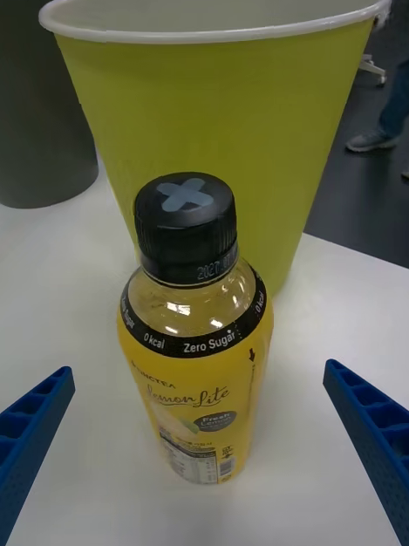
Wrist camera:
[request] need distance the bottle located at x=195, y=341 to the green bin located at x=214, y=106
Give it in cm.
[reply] It's about 12.0 cm.
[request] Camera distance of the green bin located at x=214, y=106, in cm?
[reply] It's roughly 17.0 cm from the lens.
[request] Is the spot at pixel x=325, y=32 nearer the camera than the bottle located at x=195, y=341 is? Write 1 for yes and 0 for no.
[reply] 0
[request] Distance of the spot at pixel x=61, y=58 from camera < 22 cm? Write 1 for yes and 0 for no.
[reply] 0
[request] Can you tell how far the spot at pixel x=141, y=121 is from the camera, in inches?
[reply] Depth: 7.3 in.
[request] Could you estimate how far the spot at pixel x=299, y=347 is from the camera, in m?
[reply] It's roughly 0.298 m from the lens.
